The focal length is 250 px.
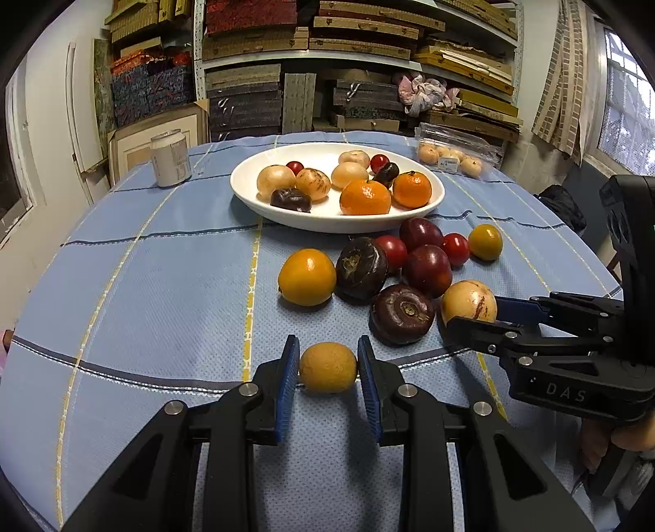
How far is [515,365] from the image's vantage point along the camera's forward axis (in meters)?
0.09

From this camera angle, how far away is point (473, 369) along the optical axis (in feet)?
0.47

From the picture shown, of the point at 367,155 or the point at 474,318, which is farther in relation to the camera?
the point at 367,155

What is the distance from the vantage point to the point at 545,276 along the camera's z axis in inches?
8.55

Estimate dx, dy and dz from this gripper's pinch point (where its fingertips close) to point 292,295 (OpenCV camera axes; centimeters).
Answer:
(-2.4, -2.4, 3.2)

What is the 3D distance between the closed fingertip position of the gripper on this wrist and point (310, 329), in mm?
38

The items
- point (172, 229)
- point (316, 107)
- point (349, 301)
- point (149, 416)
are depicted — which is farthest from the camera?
point (316, 107)

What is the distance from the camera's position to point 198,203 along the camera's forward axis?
0.948 ft

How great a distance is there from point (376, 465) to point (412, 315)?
9.4 centimetres

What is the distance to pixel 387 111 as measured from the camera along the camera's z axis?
44.32 inches

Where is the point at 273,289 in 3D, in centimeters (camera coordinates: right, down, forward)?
(-4.3, 0.9, 18.9)

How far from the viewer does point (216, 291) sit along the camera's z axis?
18.5cm

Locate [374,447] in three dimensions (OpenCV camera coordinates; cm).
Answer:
(2.4, 9.0, 11.2)

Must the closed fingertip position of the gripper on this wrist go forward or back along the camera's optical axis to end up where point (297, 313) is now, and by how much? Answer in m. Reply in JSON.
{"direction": "forward", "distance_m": 0.045}

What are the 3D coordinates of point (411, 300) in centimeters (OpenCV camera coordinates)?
(5.4, 1.5, 16.0)

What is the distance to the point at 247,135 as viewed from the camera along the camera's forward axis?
1148 mm

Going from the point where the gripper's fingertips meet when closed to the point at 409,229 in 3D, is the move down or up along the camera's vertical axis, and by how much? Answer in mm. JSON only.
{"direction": "up", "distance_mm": 75}

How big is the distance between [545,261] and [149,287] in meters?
0.45

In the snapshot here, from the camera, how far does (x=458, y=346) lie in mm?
159

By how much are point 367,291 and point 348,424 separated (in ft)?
0.28

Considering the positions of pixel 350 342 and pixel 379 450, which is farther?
pixel 350 342

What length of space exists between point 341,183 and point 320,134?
0.35 meters

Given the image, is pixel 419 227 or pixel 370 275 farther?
pixel 419 227

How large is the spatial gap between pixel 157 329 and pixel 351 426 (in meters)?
0.15

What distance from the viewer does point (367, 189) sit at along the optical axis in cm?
21.5

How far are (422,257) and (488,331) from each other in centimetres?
7.1

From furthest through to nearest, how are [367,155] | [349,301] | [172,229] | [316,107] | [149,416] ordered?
[316,107] → [367,155] → [172,229] → [349,301] → [149,416]
